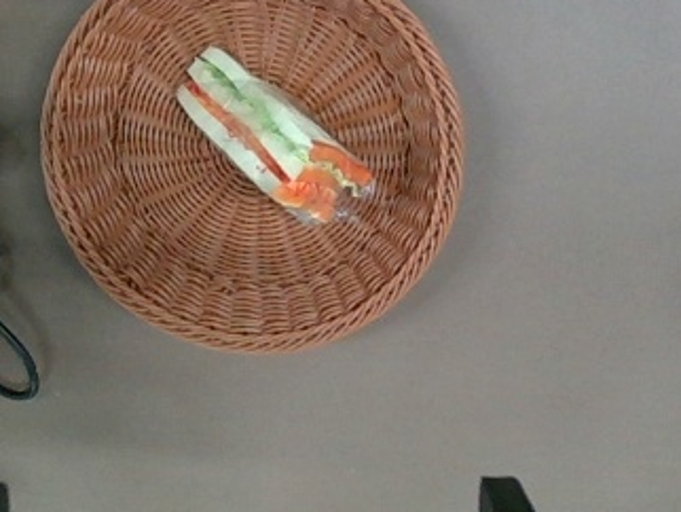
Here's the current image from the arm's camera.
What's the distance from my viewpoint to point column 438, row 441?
68 cm
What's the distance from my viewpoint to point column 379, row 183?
61 cm
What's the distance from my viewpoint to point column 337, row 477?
69 cm
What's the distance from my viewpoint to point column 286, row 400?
67 cm
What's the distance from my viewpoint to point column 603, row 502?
69 cm
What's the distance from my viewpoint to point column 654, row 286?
64 cm
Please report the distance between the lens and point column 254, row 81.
57 cm
